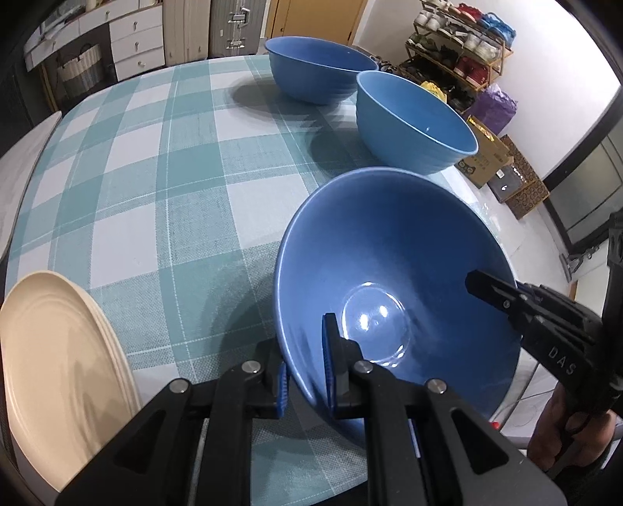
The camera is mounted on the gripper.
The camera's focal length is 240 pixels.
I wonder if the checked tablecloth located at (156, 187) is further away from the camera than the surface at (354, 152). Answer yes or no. No
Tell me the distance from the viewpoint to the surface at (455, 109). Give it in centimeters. 109.5 cm
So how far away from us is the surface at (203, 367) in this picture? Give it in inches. 5.8 in
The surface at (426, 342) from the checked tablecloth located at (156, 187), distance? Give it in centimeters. 28.8 cm
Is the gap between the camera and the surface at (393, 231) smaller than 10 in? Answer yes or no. Yes
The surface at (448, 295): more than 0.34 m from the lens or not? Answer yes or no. No
